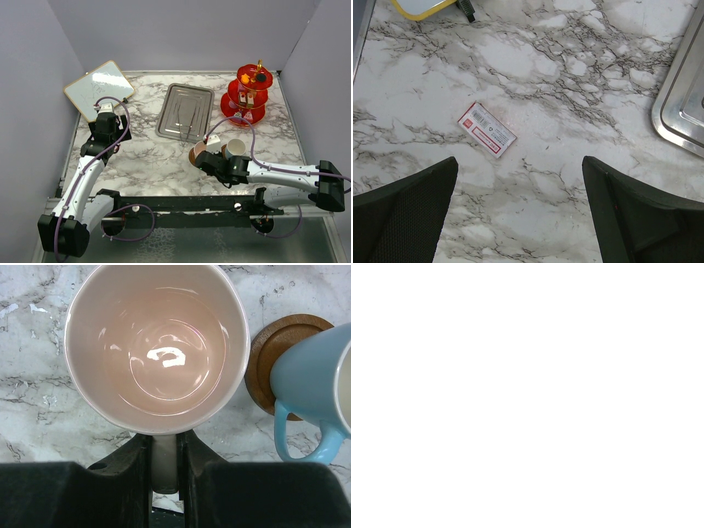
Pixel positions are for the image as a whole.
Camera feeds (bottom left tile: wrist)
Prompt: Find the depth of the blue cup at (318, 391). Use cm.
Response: 13.4 cm

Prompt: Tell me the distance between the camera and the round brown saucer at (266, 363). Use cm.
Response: 21.9 cm

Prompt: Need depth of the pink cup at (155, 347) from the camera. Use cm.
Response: 13.8 cm

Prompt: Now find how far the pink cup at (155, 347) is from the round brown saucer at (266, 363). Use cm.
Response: 13.3 cm

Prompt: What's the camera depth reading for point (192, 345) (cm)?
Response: 13.7 cm

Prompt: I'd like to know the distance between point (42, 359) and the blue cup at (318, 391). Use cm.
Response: 24.5 cm

